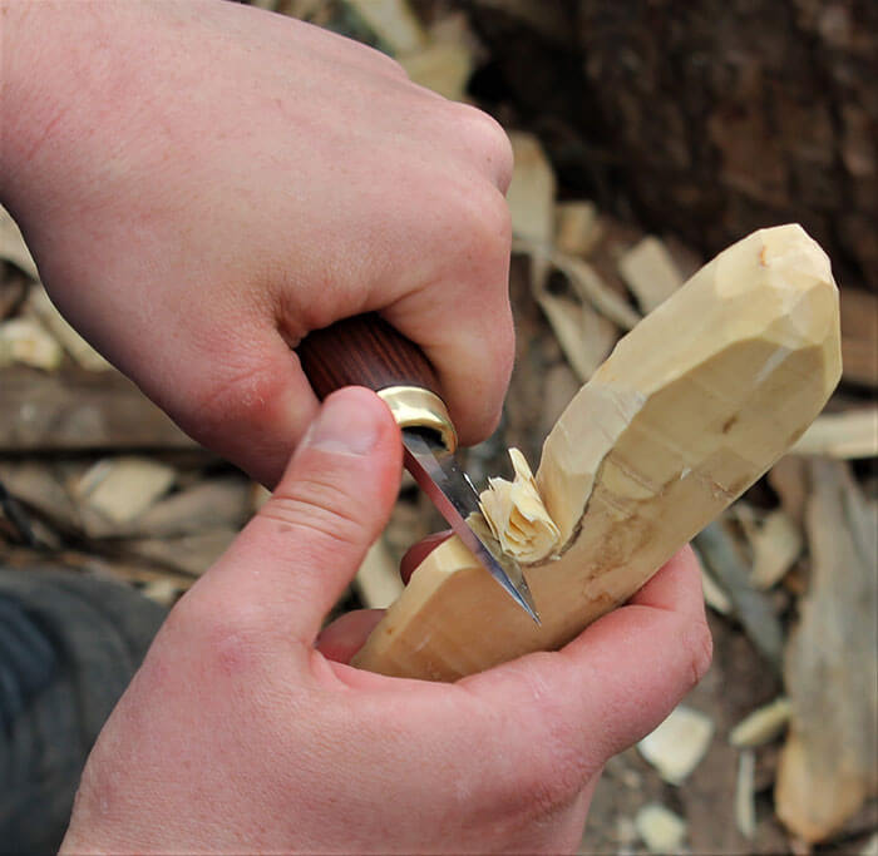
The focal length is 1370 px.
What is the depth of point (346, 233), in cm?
36.9
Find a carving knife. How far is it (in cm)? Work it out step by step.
Pixel: (417, 424)
Endpoints: (339, 321), (537, 622)
Size in pixels = sqrt((537 - 339)^2 + (622 - 321)^2) = 360 px
Real size: about 9.8 cm
Depth = focal length * real size / size in pixels = 1370 * 9.8 / 360 = 37.3 cm
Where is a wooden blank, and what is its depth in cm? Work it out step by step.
Pixel: (640, 458)
Endpoints: (422, 676), (828, 262)
Size in pixels = sqrt((828 - 422)^2 + (676 - 262)^2) = 580 px
Real size: about 14.6 cm
Depth = focal length * real size / size in pixels = 1370 * 14.6 / 580 = 34.5 cm
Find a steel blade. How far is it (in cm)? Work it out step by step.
Pixel: (460, 506)
Endpoints: (405, 429), (538, 622)
Size in pixels = sqrt((538 - 405)^2 + (622 - 429)^2) = 234 px
Real size: about 6.2 cm
Depth = focal length * real size / size in pixels = 1370 * 6.2 / 234 = 36.3 cm
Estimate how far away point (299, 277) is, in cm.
36.7
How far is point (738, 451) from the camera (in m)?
0.343
